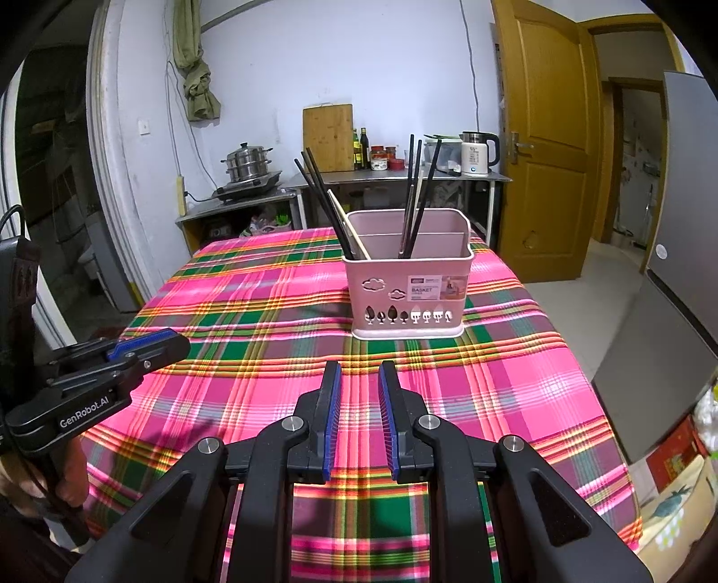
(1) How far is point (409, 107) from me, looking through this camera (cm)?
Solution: About 139 cm.
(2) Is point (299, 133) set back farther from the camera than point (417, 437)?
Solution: Yes.
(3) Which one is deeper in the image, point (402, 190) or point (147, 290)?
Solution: Point (402, 190).
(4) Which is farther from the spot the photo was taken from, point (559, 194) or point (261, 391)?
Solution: Point (559, 194).
